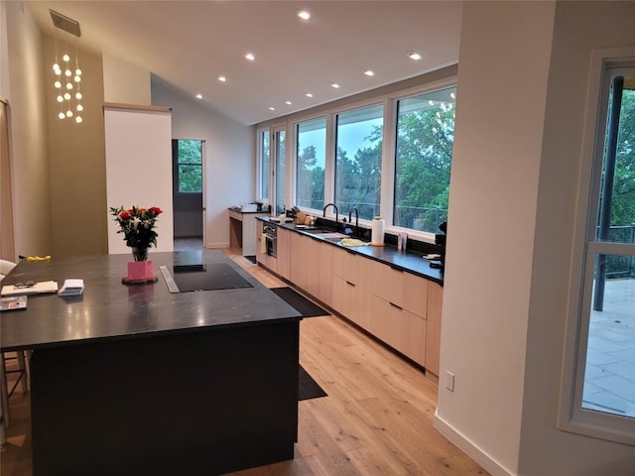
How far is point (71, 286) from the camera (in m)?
2.534
